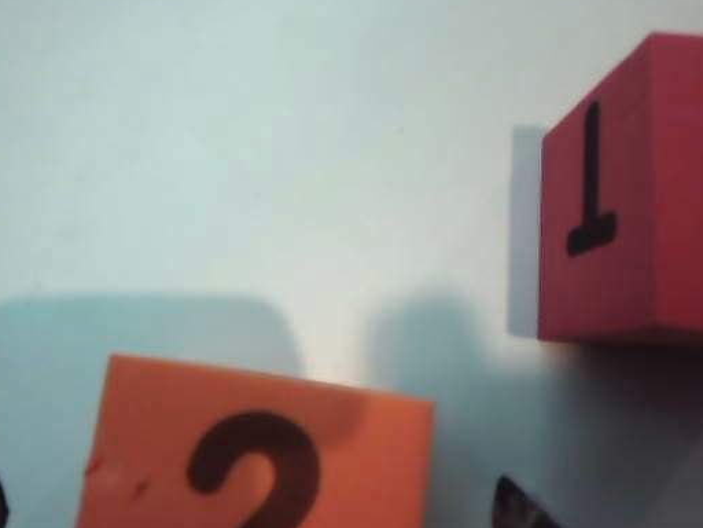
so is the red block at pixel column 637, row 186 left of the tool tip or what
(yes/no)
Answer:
no
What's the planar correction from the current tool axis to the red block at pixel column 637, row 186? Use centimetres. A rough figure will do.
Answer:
right: 7, up: 4
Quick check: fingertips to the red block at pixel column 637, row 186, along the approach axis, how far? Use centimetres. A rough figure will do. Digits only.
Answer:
4
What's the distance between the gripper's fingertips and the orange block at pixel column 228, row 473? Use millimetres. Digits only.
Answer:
6
